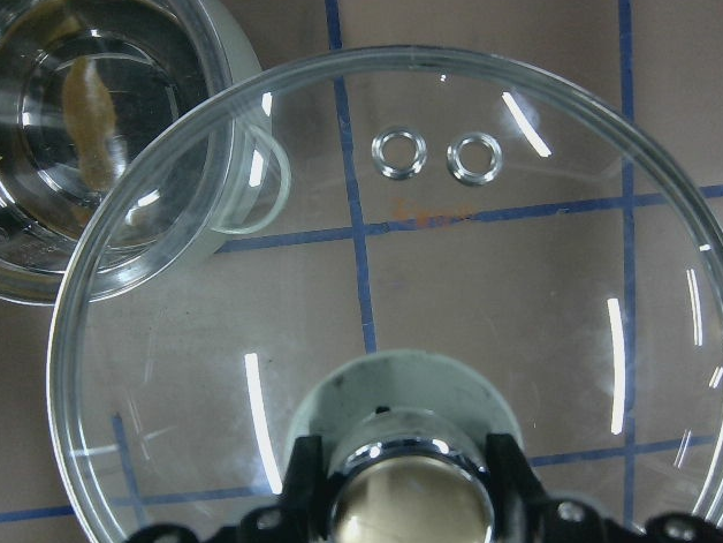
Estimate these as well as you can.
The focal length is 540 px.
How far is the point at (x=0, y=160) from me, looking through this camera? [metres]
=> 0.40
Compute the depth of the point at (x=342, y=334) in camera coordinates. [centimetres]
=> 48
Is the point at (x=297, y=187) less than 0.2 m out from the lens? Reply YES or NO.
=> NO
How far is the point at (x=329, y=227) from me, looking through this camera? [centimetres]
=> 46
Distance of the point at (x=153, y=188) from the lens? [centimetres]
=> 18
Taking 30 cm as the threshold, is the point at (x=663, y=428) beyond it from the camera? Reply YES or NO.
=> YES
